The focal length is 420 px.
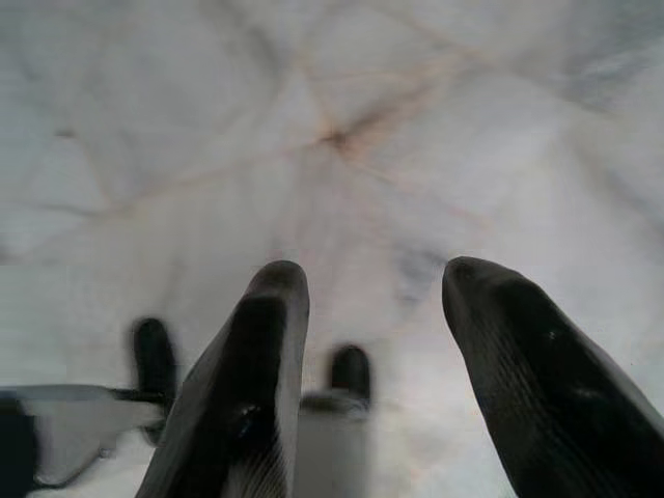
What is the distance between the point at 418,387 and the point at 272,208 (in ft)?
1.140

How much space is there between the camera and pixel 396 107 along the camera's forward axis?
65.7cm

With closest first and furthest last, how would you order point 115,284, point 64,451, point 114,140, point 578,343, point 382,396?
point 578,343 → point 64,451 → point 382,396 → point 115,284 → point 114,140

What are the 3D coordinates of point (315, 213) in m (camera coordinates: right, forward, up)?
(-0.025, 0.649, 0.052)

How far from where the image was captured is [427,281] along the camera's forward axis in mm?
622

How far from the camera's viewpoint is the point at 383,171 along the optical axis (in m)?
0.644

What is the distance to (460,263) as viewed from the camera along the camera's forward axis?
10.3cm

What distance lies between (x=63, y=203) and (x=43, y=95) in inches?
8.94

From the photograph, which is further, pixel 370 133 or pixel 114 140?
pixel 114 140

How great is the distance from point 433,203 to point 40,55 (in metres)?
0.816

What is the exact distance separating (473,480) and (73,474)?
493 millimetres

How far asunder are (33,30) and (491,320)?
3.518 ft

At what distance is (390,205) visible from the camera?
638 millimetres

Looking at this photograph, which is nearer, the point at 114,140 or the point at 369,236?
the point at 369,236

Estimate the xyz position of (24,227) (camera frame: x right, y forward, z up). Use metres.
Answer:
(-0.582, 0.789, 0.038)

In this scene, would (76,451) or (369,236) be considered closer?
(76,451)

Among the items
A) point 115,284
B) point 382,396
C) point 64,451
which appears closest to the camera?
point 64,451

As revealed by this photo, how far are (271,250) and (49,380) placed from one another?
43.5 cm

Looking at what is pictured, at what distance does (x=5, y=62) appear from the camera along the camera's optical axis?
830 millimetres

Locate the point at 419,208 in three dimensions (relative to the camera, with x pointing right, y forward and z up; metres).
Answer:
(0.132, 0.634, 0.059)

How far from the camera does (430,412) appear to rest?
0.599 meters

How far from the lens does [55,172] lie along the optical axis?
805 mm

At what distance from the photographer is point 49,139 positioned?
0.814m
